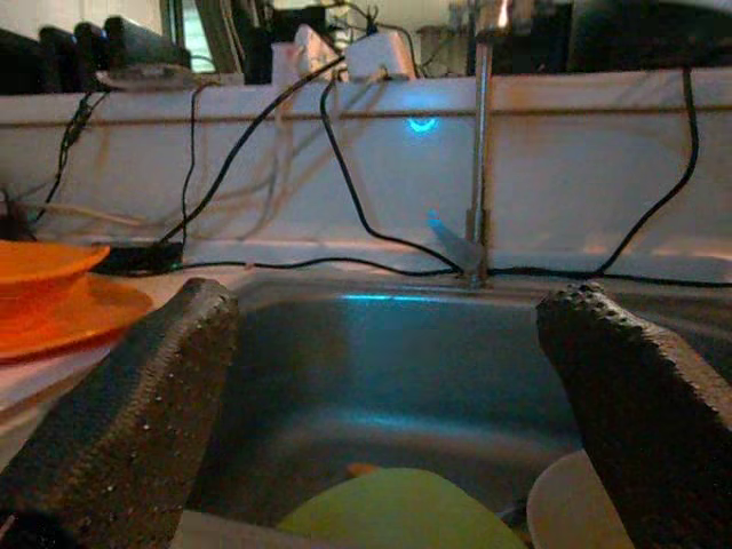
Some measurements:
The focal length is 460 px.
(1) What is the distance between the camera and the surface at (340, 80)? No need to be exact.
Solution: 21 inches, roughly.
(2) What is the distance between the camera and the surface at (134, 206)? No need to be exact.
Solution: 25 inches, roughly.
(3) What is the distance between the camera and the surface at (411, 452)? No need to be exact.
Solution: 19 inches, roughly.
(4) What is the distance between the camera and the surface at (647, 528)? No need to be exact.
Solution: 3 inches, roughly.
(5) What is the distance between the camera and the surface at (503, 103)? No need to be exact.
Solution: 20 inches, roughly.
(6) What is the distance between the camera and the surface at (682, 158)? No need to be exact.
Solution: 19 inches, roughly.
